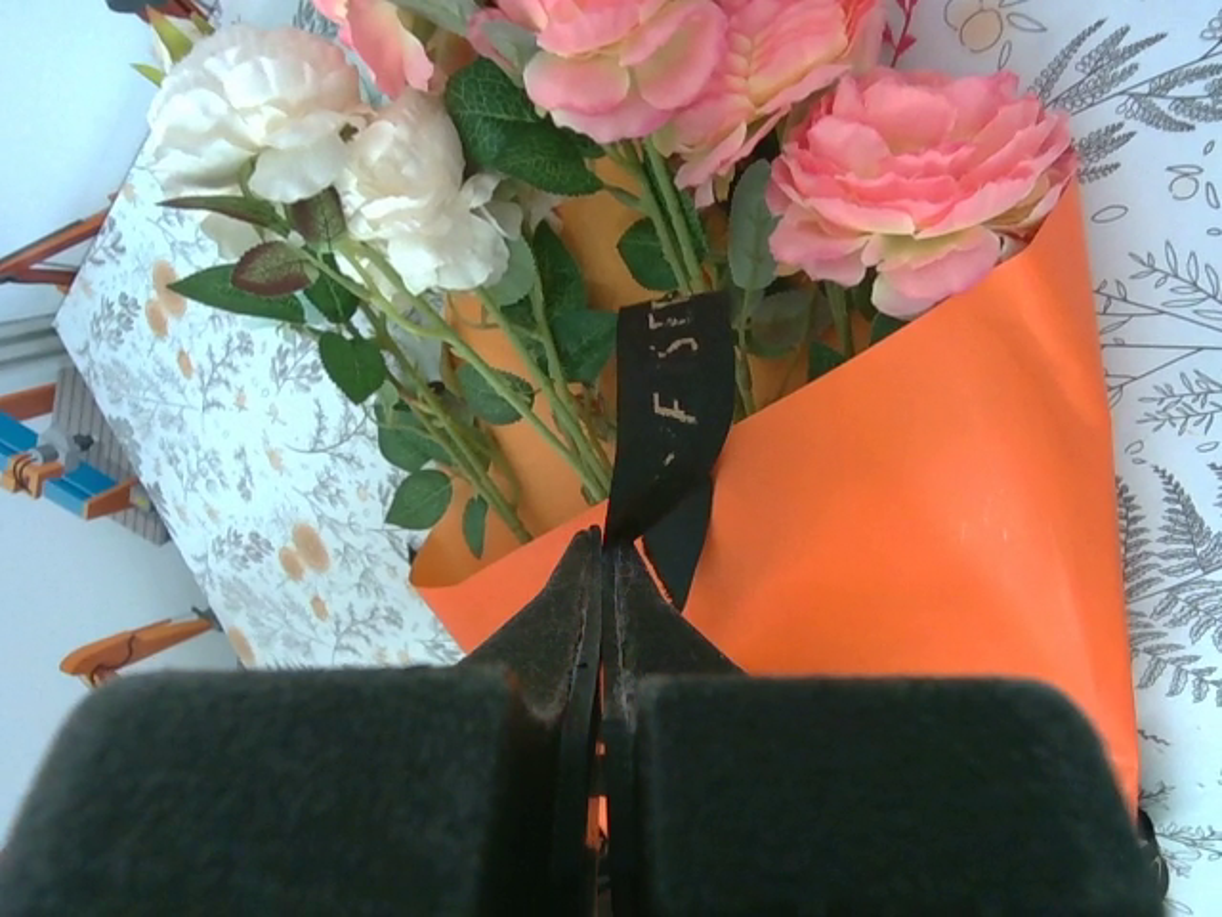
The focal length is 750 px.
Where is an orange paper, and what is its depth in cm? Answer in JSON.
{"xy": [913, 511], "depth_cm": 21.3}
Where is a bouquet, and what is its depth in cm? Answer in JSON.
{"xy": [548, 163], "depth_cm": 23.2}
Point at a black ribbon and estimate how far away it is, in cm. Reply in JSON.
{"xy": [652, 453], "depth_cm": 14.8}
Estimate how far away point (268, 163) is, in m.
0.23
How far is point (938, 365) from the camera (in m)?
0.19
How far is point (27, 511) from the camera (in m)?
0.66
